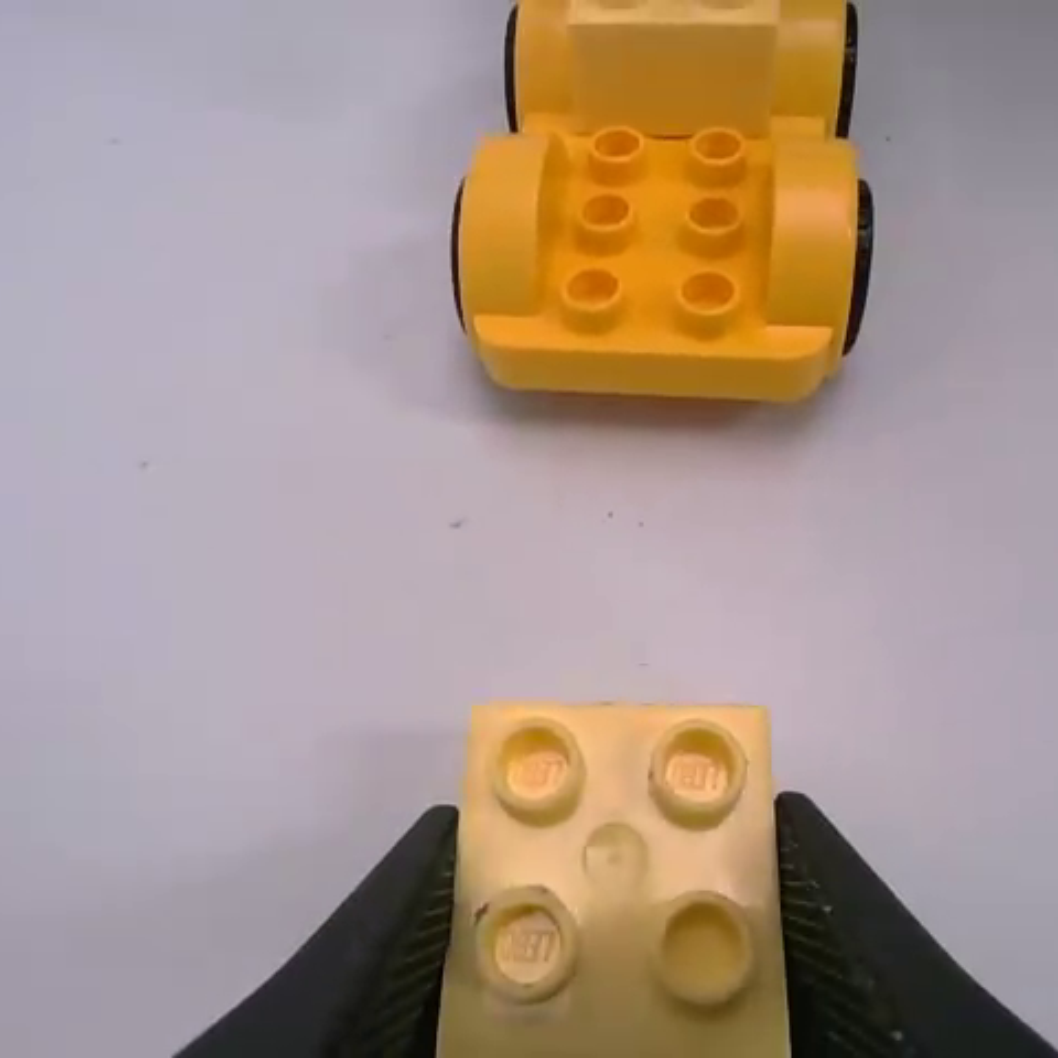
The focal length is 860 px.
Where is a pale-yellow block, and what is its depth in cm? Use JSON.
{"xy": [662, 67], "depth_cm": 13.0}
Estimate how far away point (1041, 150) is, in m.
0.17
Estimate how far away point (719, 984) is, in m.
0.08
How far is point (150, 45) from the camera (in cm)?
20.1
